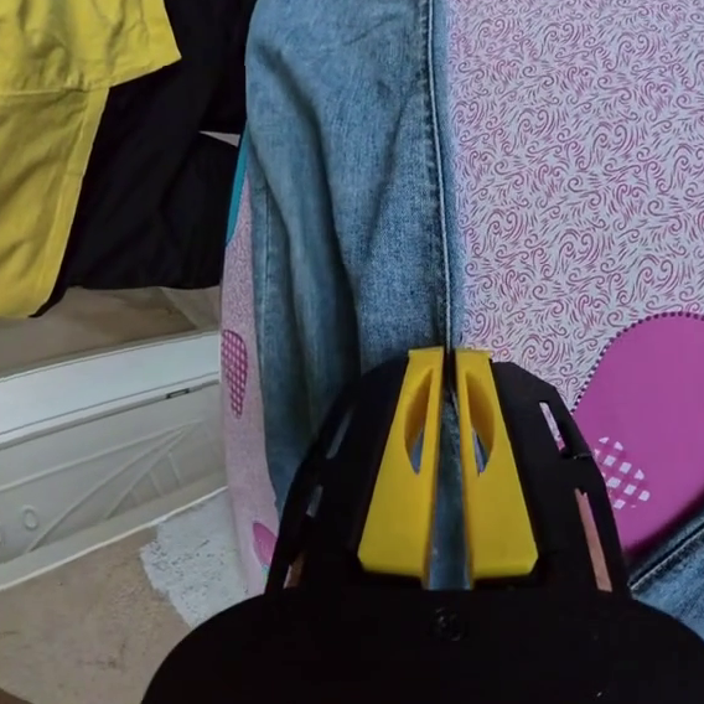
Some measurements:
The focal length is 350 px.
Of the spot at (409,487) and the spot at (507,640), the more distant from the viewpoint is the spot at (409,487).
Along the camera's viewing axis, the spot at (533,534) is 5.6cm out.
In camera coordinates, the spot at (398,497) has a depth of 7.0cm.
